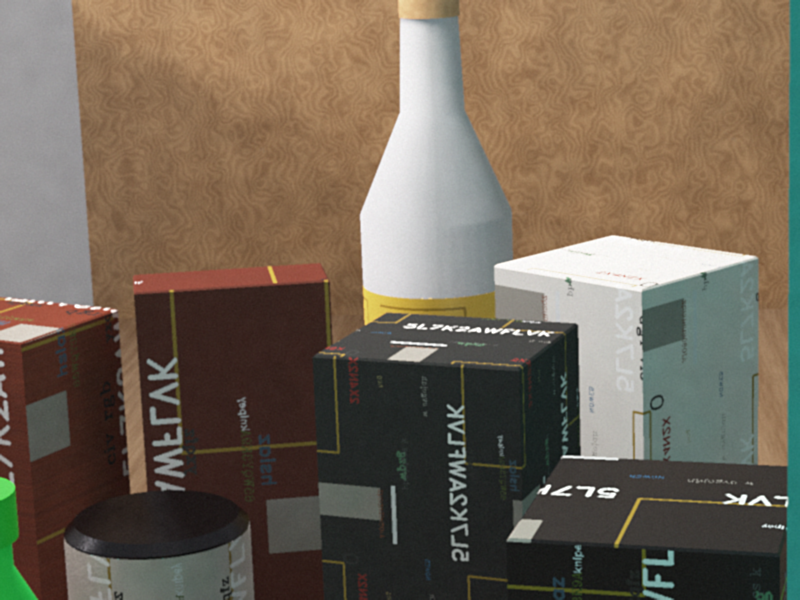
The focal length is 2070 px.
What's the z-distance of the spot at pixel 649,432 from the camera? 0.819 m
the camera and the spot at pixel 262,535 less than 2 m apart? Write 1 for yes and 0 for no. 1
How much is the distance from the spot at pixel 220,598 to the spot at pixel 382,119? 0.835 m
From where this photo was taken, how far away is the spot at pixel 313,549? 0.942 m
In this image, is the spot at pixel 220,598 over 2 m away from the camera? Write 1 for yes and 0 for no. 0
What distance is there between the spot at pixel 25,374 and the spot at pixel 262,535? 0.133 m
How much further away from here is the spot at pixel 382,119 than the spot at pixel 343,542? 0.886 m
